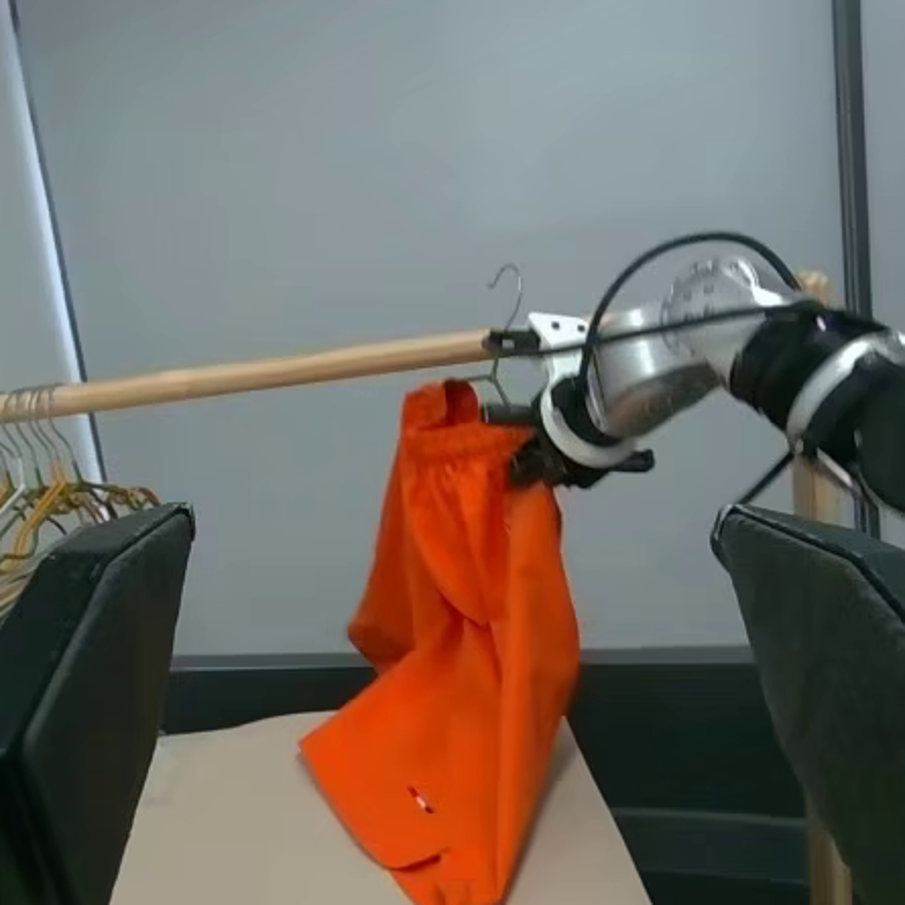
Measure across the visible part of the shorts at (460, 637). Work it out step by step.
Actual size ≈ 28.9 cm
Opposite edges: (390, 873), (524, 427)
Size in pixels = sqrt((524 - 390)^2 + (873 - 427)^2) = 466 px
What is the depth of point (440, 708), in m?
0.58
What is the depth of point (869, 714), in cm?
7.4
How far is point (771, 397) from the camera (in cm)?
37.5
